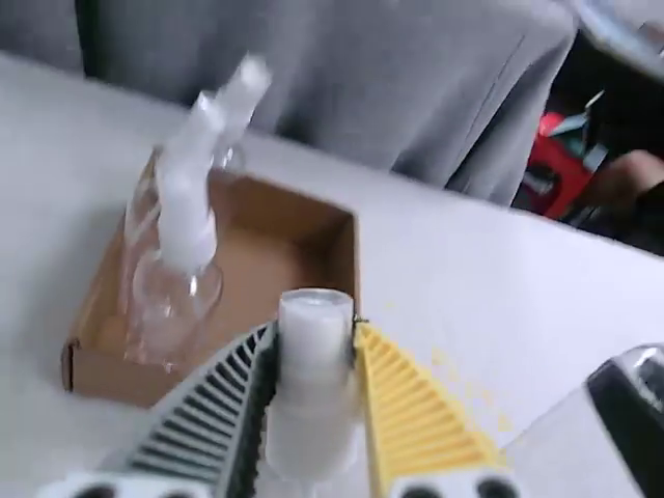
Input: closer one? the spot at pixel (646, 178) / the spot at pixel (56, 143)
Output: The spot at pixel (56, 143).
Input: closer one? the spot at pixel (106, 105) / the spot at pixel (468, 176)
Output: The spot at pixel (106, 105).
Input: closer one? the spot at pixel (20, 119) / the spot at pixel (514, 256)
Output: The spot at pixel (20, 119).
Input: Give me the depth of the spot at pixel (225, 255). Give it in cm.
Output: Approximately 35.3 centimetres.
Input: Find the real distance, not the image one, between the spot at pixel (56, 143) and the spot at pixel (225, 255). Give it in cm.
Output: Approximately 15.9 centimetres.
